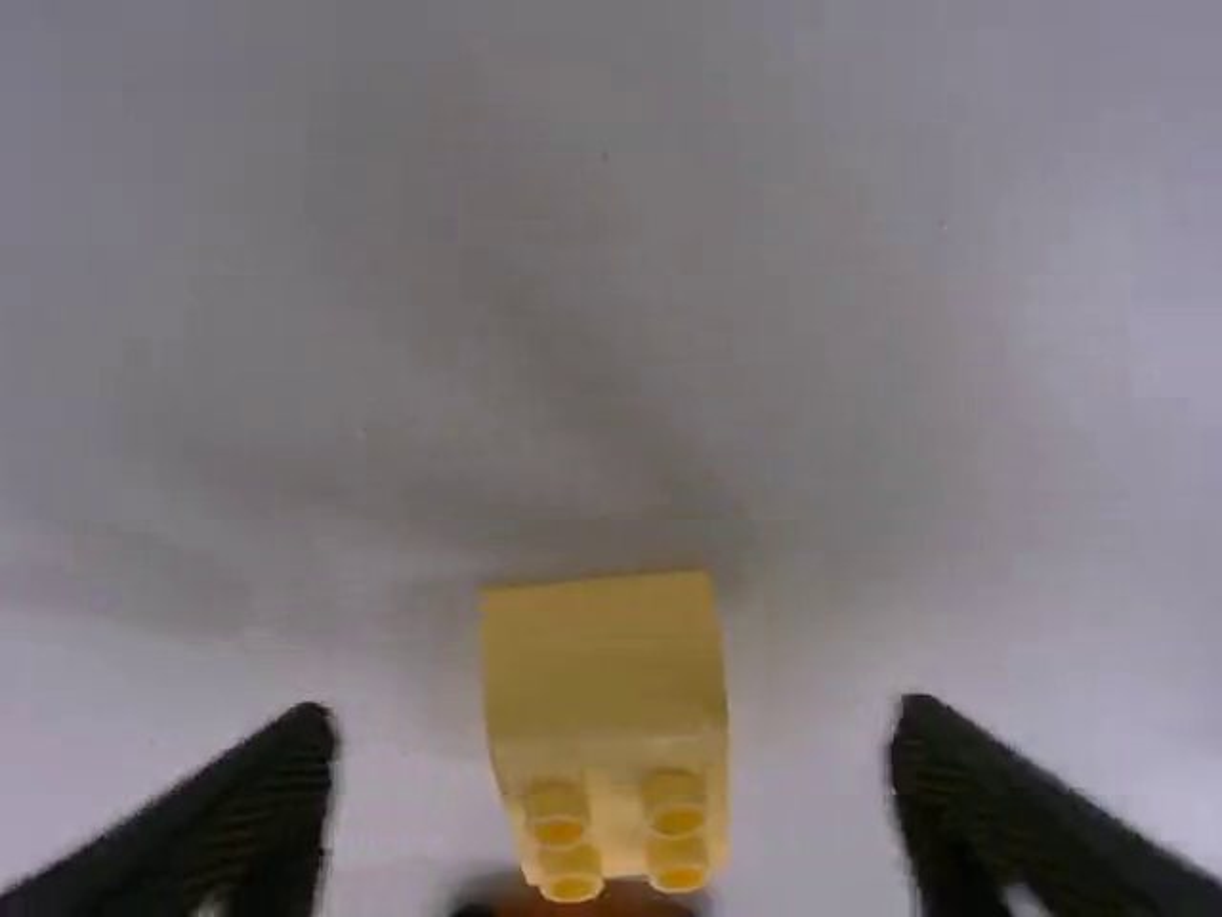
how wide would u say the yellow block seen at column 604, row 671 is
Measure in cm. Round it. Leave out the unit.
3
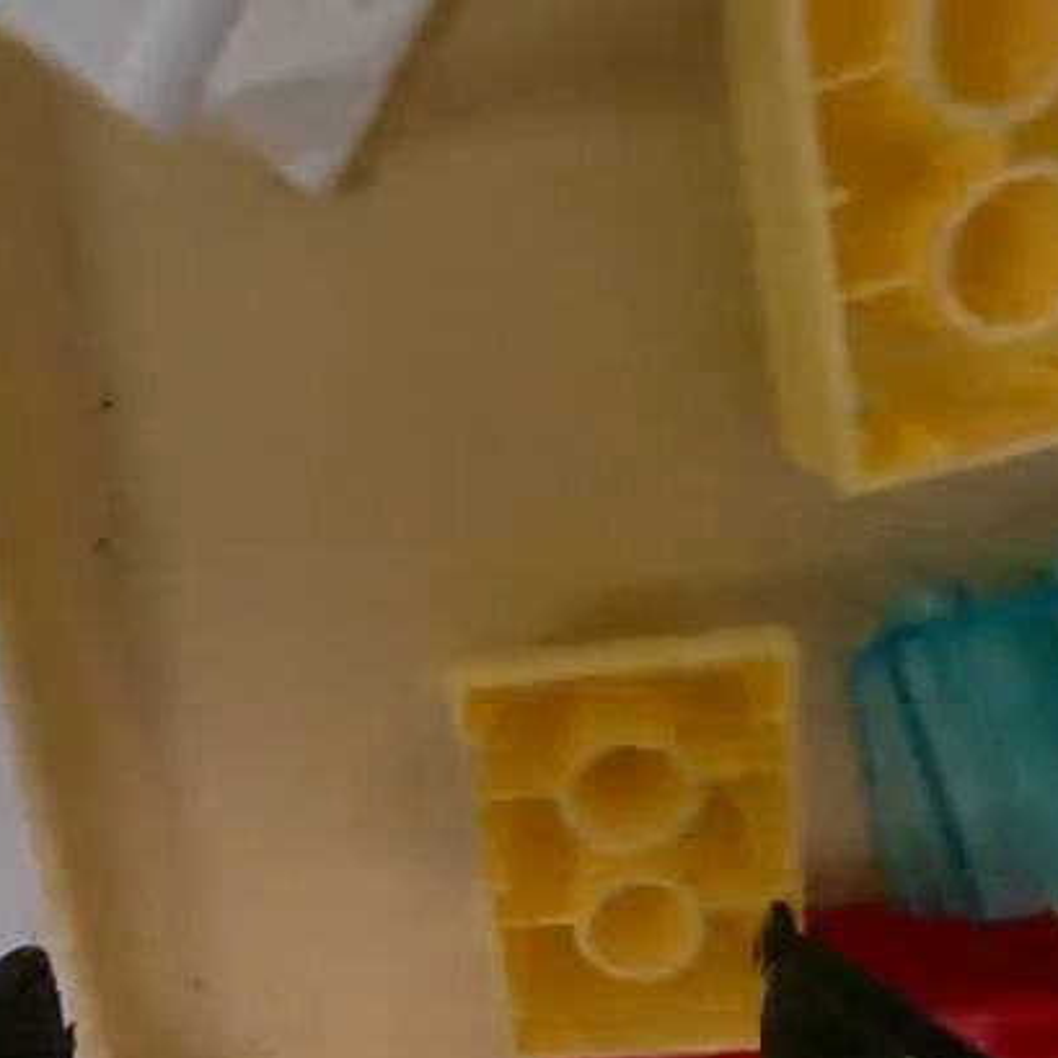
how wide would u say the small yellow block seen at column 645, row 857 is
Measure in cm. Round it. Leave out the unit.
3
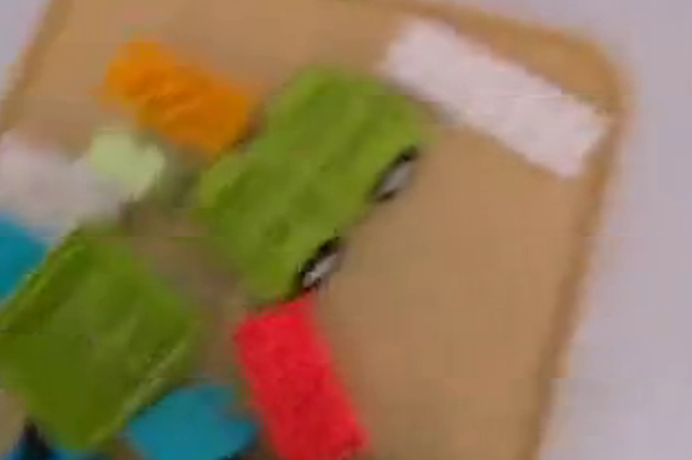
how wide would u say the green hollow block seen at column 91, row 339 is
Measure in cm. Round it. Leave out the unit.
7
